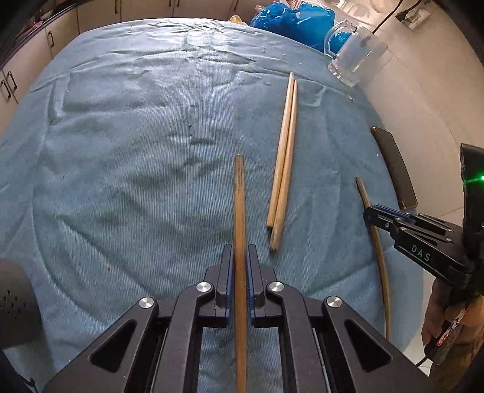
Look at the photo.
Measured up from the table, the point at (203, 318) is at 54 mm.
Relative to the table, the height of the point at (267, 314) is 60 mm.
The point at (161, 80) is 0 mm above the table.
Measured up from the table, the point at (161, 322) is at 53 mm.
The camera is 130 mm above the table.
